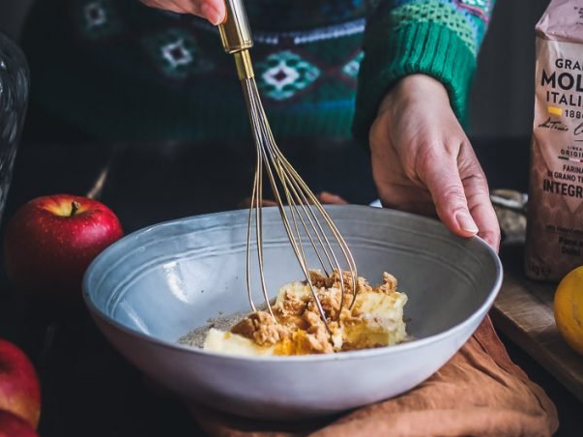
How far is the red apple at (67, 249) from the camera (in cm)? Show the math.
Edges: (4, 236), (122, 236)
Real span ≈ 8.8 cm
Apparent span = 122 - 4 = 118 px
Focal length ≈ 970 px
Distance = focal length * real span / apparent span = 970 * 8.8 / 118 = 72.3 cm
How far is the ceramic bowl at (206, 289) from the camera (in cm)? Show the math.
Edges: (82, 292), (503, 276)
Real span ≈ 29.3 cm
Apparent span = sqrt((503 - 82)^2 + (292 - 276)^2) = 421 px
Distance = focal length * real span / apparent span = 970 * 29.3 / 421 = 67.5 cm
